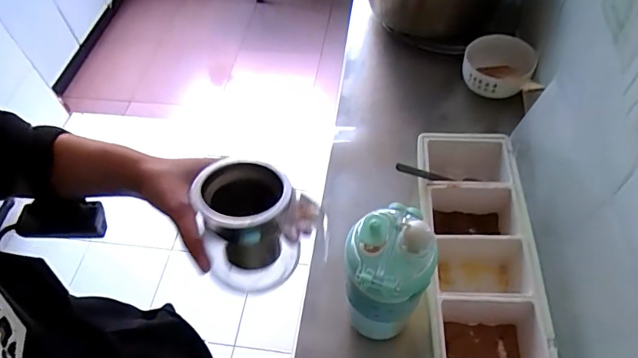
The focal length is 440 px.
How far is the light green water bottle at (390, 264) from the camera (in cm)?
43.9
